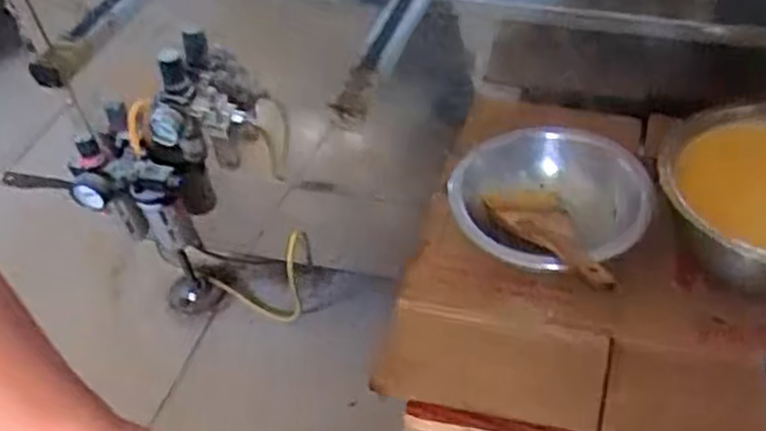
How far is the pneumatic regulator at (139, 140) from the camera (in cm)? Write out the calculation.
Edge pixels: (8, 186), (203, 32)
Physical size ~ 34.8 cm
Size in the image = sqrt((203 - 8)**2 + (186 - 32)**2) = 248 px
Focal length ~ 750 px
Depth = focal length * physical size / size in the image = 750 * 34.8 / 248 = 105.2 cm
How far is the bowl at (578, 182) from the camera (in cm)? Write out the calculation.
Edge pixels: (447, 199), (654, 199)
Physical size ~ 19.6 cm
Size in the image = 654 - 447 = 207 px
Depth = focal length * physical size / size in the image = 750 * 19.6 / 207 = 71.0 cm
